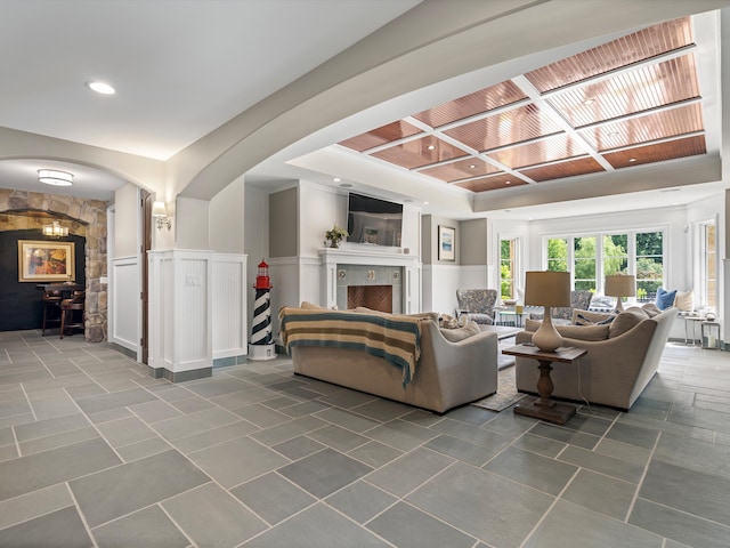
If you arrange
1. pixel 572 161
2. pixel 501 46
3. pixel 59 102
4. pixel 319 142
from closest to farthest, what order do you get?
1. pixel 501 46
2. pixel 59 102
3. pixel 319 142
4. pixel 572 161

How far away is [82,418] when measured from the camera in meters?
3.31

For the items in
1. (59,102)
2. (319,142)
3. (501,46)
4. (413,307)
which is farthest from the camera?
(413,307)

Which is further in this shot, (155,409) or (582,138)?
(582,138)

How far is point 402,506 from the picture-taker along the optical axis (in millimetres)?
2016

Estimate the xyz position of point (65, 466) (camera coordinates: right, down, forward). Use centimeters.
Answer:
(-188, 121, 247)

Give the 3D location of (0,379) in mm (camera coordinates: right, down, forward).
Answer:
(-4196, 1215, 4535)

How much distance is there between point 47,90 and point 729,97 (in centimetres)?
515

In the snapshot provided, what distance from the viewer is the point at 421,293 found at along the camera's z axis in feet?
27.4

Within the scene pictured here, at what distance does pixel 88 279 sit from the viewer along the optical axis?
7164 millimetres

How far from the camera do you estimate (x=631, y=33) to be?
2896mm

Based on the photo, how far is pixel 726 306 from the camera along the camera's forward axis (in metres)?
6.15

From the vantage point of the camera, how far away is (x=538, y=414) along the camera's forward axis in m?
3.23

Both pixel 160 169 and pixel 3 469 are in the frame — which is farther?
pixel 160 169

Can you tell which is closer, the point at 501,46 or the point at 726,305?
the point at 501,46

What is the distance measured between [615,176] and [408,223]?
359 cm

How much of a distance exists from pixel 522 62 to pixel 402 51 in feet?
4.23

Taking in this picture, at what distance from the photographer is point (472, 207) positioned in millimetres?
8484

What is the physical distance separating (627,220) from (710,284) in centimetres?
196

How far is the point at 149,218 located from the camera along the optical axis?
5.27 meters

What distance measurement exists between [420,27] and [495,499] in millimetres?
2521

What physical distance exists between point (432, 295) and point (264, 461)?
6540 mm

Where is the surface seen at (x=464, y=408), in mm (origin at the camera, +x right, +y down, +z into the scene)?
(887, 1191, 3502)
